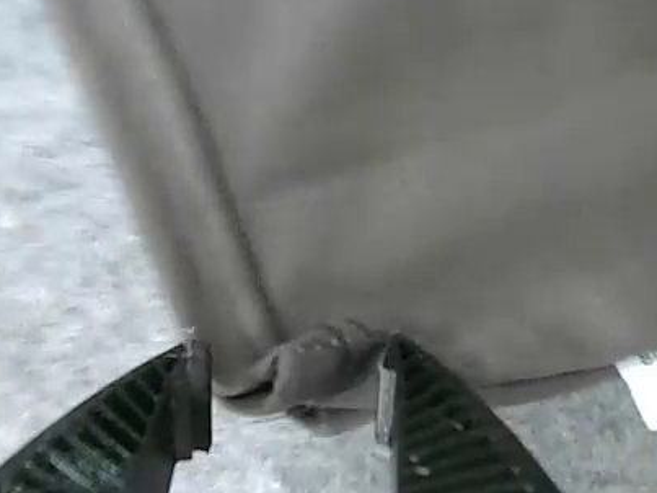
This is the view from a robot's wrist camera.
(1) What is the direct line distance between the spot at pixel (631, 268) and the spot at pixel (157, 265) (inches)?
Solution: 3.3 inches
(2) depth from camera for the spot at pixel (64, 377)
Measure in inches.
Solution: 6.0 inches
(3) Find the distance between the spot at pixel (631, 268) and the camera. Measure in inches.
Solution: 5.5 inches
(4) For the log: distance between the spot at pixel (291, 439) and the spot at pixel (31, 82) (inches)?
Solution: 3.5 inches
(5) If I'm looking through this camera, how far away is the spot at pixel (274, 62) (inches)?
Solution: 5.2 inches
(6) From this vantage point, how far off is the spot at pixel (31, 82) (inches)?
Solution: 5.5 inches
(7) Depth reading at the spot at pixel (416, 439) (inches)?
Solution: 3.9 inches
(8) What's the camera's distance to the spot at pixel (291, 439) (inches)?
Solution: 6.2 inches
